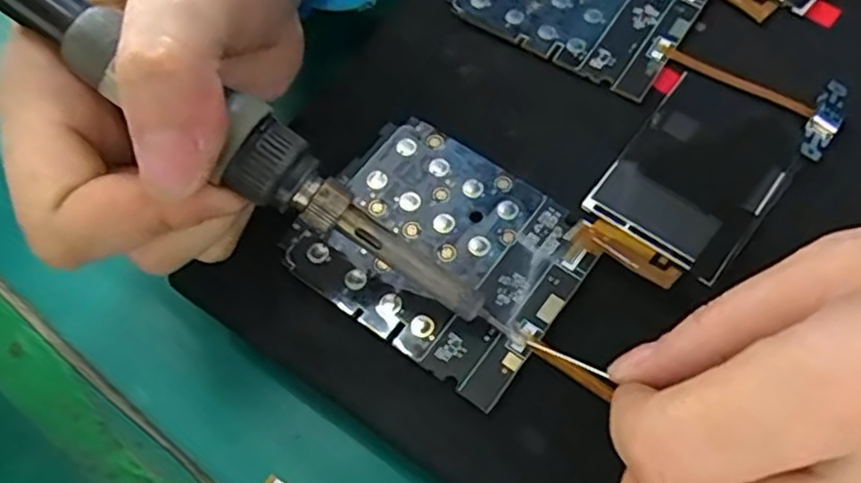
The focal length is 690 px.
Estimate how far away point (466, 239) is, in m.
0.195
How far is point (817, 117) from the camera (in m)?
0.217
